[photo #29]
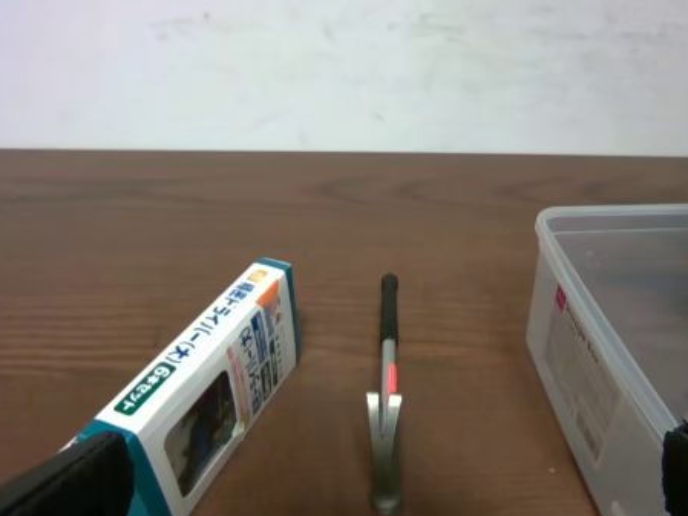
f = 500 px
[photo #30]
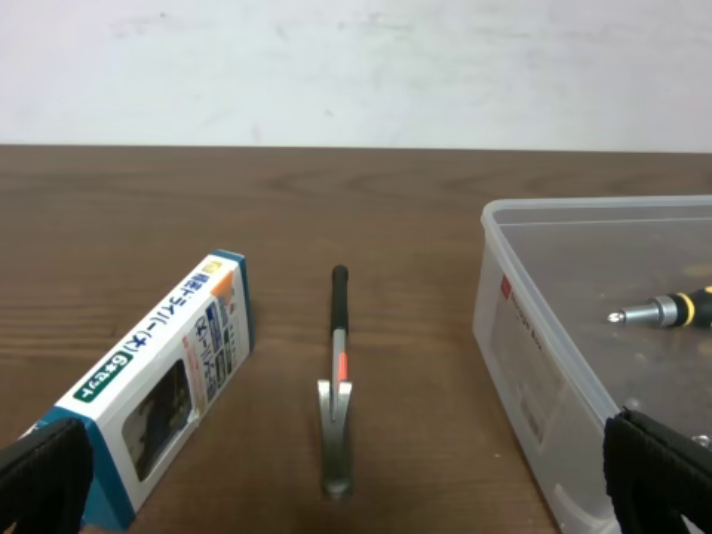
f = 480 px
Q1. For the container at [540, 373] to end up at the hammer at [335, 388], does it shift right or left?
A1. left

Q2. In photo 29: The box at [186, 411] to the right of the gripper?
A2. no

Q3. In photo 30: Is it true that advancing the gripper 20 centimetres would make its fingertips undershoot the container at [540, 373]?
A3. no

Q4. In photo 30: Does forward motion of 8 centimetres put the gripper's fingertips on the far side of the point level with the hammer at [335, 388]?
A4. no

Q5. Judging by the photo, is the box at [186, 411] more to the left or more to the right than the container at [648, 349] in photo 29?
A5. left

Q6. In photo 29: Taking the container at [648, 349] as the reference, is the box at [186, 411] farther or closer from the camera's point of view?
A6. closer

